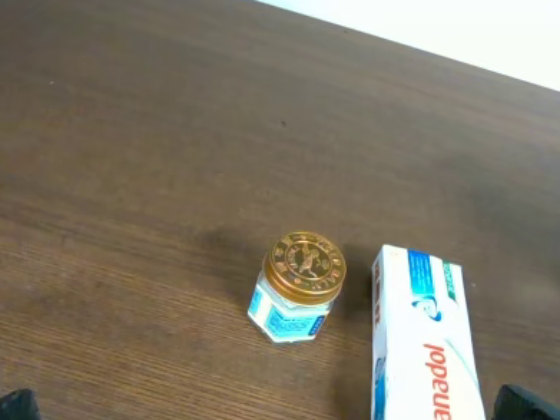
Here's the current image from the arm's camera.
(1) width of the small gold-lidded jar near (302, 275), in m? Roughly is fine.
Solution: approx. 0.04 m
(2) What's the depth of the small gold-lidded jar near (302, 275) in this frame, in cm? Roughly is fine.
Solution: approx. 22 cm
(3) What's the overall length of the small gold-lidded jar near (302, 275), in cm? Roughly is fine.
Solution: approx. 6 cm
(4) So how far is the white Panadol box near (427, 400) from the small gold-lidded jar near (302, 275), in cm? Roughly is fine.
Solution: approx. 8 cm
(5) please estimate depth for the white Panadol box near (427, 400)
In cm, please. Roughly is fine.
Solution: approx. 22 cm
